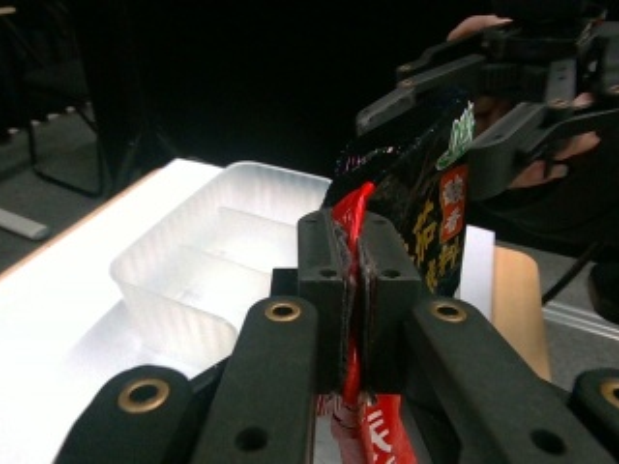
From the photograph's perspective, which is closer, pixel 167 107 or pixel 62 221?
pixel 167 107

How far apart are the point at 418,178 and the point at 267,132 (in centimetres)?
123.2

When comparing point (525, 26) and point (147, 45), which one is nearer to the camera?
point (525, 26)

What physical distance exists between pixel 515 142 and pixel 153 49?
56.14 inches

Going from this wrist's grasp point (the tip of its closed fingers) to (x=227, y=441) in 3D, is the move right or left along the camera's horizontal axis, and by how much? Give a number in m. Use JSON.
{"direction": "left", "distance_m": 0.017}

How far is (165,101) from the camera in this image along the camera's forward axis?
1.442 meters

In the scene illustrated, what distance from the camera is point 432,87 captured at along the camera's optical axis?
214 millimetres

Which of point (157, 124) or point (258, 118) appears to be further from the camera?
point (157, 124)

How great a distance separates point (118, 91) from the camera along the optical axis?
1.415m

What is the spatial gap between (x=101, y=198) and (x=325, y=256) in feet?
6.319

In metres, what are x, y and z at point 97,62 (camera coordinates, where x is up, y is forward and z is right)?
(0.558, 1.363, -0.698)

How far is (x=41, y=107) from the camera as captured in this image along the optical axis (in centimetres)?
235.8

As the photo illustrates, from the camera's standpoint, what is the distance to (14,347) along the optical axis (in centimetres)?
38.0

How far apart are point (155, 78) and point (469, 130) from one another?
145.4cm

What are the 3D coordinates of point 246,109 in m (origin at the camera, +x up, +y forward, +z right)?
(0.384, 1.308, -0.197)

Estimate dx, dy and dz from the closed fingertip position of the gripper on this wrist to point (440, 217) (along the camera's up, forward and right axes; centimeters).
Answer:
(1.3, 4.2, 4.1)

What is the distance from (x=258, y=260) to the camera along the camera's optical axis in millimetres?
501

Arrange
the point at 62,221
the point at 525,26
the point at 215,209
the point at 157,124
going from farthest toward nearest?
the point at 62,221
the point at 157,124
the point at 215,209
the point at 525,26

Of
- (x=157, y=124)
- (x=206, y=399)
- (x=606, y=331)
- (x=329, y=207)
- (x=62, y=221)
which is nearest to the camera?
(x=206, y=399)

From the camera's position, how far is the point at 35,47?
6.835 ft

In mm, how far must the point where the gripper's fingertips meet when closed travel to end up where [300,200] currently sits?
384

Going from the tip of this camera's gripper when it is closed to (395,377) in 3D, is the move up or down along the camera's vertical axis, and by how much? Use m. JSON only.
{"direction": "down", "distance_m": 0.021}

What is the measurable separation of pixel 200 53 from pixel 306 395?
138.8cm

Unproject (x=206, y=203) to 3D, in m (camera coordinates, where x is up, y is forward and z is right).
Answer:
(0.031, 0.457, -0.113)

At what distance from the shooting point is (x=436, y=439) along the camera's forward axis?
0.067 meters

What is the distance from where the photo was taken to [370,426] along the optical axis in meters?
0.096
